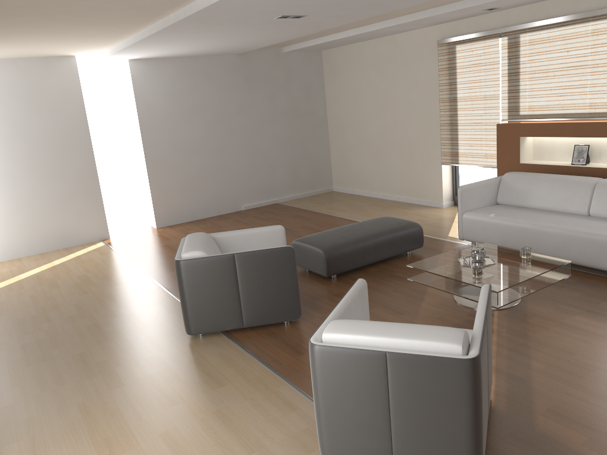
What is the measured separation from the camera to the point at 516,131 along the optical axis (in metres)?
6.26

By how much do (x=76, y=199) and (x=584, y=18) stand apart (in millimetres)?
6662

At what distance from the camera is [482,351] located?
2.22m

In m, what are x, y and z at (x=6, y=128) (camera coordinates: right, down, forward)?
(-3.87, -1.29, 6.84)

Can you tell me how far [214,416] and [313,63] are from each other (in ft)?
24.2

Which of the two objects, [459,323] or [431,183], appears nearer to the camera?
[459,323]

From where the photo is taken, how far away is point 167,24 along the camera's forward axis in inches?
194

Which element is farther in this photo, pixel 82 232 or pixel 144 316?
pixel 82 232

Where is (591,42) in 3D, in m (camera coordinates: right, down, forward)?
(2.97, -1.90, 5.41)

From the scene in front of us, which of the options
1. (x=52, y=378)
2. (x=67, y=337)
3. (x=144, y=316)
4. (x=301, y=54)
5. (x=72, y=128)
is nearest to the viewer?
(x=52, y=378)

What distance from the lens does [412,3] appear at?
5.00 m

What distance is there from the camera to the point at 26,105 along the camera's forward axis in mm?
6926

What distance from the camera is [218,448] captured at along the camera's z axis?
2764 mm

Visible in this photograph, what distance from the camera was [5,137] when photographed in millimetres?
6851

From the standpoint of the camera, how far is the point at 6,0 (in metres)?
3.67

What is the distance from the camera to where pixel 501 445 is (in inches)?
101

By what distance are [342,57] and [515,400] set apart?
706cm

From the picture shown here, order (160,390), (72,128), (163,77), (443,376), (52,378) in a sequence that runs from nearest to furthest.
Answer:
(443,376) < (160,390) < (52,378) < (72,128) < (163,77)

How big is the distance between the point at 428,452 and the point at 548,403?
3.22 feet

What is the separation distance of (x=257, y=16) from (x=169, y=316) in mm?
2859

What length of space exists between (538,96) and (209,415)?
5094 mm

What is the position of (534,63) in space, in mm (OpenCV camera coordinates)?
(2629, -1868, 5970)

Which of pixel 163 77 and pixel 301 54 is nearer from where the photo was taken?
pixel 163 77
